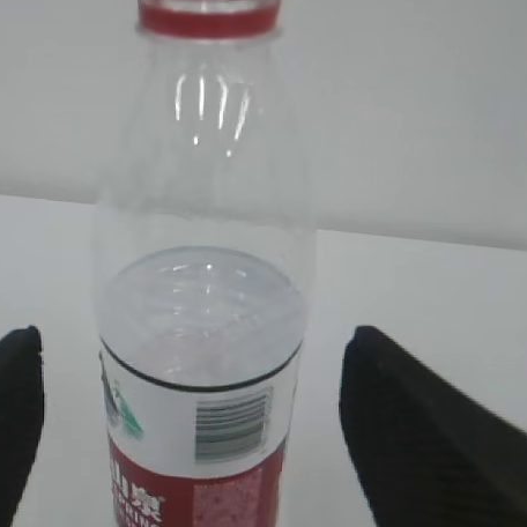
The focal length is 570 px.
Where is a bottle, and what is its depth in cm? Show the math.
Position in the image: (206, 232)
Endpoints: (95, 249), (313, 249)
Span in pixels = 313 - 95 = 218 px
Actual span: about 16.3 cm
Depth = focal length * actual span / span in pixels = 570 * 16.3 / 218 = 42.6 cm
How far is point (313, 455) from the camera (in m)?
0.28
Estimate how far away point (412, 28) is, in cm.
37.3
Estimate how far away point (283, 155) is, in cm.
43.7
